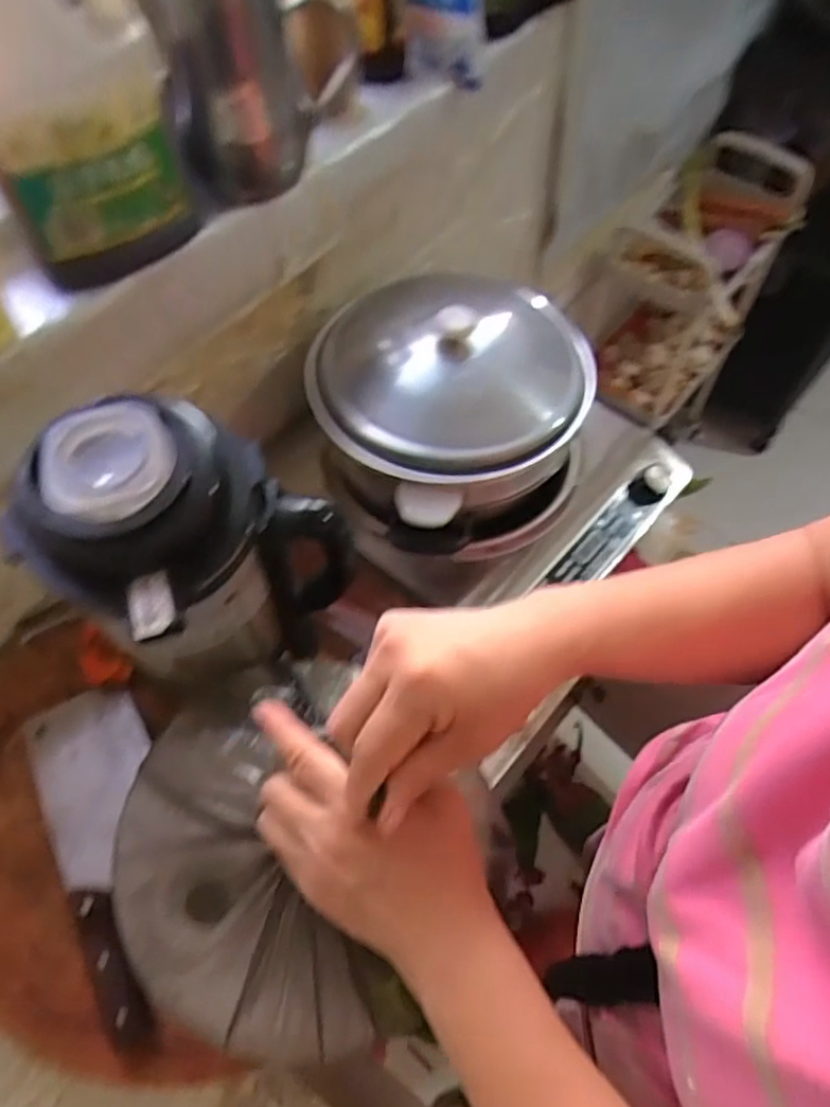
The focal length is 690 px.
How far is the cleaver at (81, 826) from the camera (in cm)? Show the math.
Opposite edges: (74, 699), (152, 1044)
True span ≈ 29.8 cm
Apparent span = √((152 − 74)² + (1044 − 699)²) = 354 px
Depth = focal length × true span / apparent span = 690 × 29.8 / 354 = 58.1 cm
